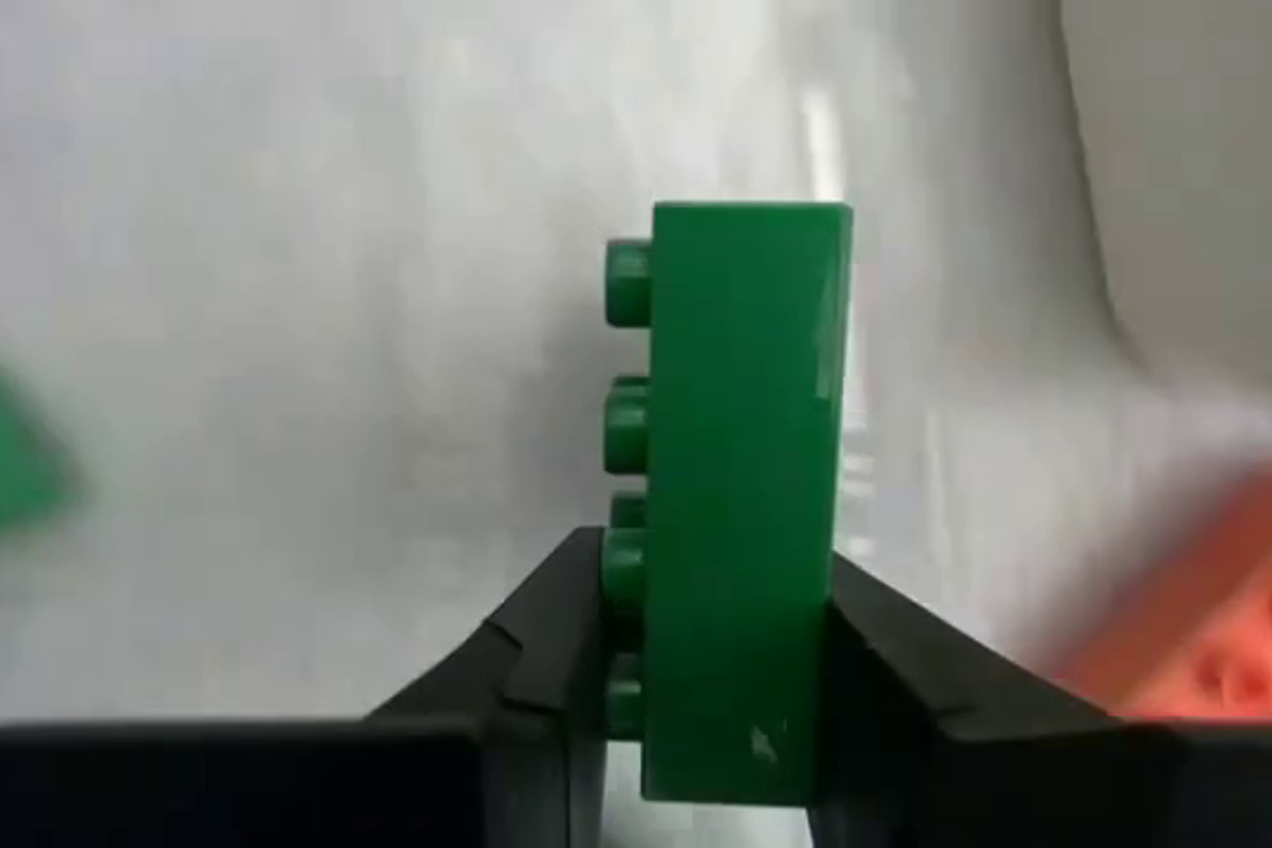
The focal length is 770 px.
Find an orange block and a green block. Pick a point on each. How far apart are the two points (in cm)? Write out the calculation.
Orange block: pixel (1237, 639), depth ~ 12.5 cm
Green block: pixel (736, 411), depth ~ 7.8 cm
Difference across the image ~ 9.8 cm
Depth difference = 12.5 - 7.8 = 4.7 cm
Total distance = sqrt(difference across the image**2 + depth difference**2) = sqrt(9.8**2 + 4.7**2) = 10.9 cm
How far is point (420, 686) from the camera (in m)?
0.063
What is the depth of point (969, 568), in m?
0.147
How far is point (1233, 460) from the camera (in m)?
0.145
